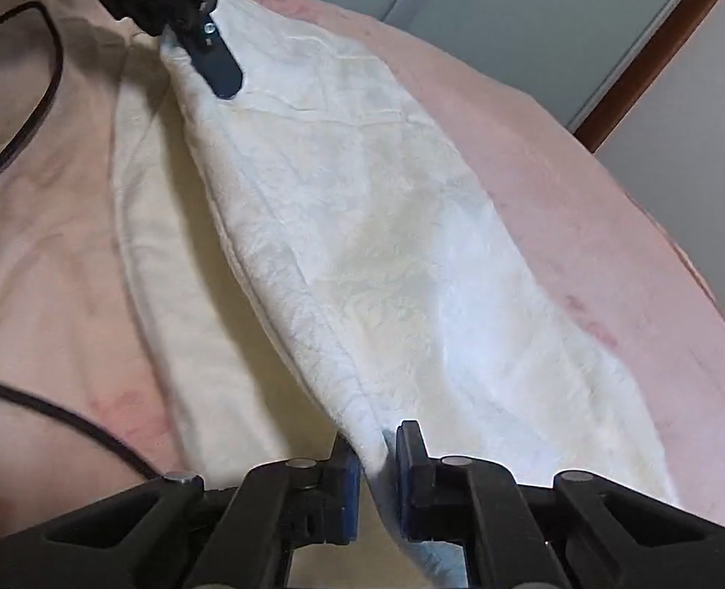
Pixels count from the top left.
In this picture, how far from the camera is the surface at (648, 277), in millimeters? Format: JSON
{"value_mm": 472}
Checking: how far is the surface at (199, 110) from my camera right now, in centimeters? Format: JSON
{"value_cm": 21.1}
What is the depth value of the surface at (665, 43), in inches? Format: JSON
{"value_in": 53.6}
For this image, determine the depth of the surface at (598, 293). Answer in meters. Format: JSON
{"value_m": 0.367}
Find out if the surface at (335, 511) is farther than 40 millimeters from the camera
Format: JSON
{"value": true}
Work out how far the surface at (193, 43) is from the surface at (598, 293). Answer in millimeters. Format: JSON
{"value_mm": 303}
